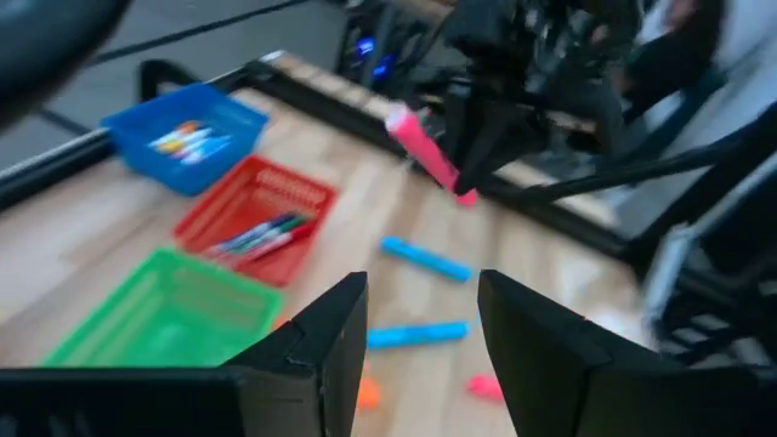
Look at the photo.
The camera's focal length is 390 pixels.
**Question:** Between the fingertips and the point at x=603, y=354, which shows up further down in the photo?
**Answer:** the point at x=603, y=354

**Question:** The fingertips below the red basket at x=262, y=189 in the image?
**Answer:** yes

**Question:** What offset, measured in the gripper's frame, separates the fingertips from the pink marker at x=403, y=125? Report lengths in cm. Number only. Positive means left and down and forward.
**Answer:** 0.3, -3.1, 13.2

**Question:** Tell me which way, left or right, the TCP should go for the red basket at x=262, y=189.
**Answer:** left

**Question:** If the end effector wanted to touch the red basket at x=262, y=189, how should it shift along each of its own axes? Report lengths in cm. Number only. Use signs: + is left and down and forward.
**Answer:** 16.3, 6.7, 35.4

